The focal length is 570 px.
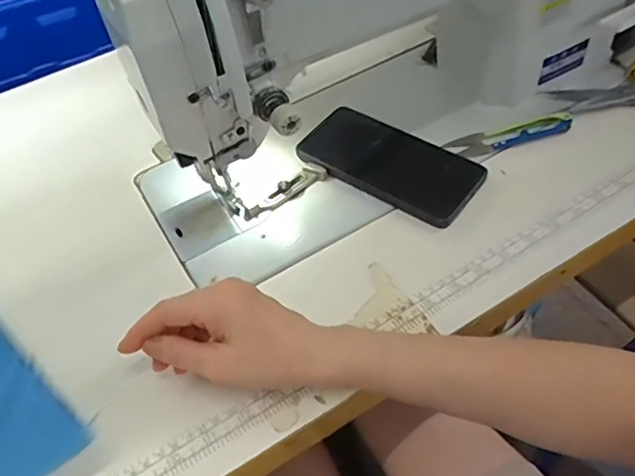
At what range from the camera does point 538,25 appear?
551 mm

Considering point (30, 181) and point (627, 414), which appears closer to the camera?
point (627, 414)

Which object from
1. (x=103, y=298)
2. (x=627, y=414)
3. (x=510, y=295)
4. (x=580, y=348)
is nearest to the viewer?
(x=627, y=414)

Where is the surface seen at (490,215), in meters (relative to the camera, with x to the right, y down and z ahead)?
(0.154, -0.020, 0.509)

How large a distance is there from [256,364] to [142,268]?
21.6cm

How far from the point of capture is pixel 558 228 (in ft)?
1.535

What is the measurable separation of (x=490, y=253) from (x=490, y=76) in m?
0.187

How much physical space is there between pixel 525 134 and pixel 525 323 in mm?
204

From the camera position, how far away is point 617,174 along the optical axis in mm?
496

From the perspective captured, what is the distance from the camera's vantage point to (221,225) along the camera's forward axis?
1.629 feet

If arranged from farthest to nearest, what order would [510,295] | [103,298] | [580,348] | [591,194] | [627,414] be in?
[103,298]
[591,194]
[510,295]
[580,348]
[627,414]

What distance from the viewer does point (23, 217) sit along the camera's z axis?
0.527 meters

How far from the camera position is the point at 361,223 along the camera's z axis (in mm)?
502

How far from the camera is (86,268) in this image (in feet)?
1.750

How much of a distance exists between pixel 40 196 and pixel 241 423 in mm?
298

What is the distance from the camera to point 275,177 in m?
0.512

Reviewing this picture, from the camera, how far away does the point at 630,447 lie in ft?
1.095

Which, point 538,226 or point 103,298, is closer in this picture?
point 538,226

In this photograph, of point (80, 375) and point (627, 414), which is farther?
point (80, 375)

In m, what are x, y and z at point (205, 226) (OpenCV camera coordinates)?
(-0.098, -0.010, 0.499)

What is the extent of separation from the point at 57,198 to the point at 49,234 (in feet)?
0.111

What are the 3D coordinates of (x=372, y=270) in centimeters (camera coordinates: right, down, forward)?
(4.3, 2.5, 44.8)

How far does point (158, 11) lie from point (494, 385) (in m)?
0.300
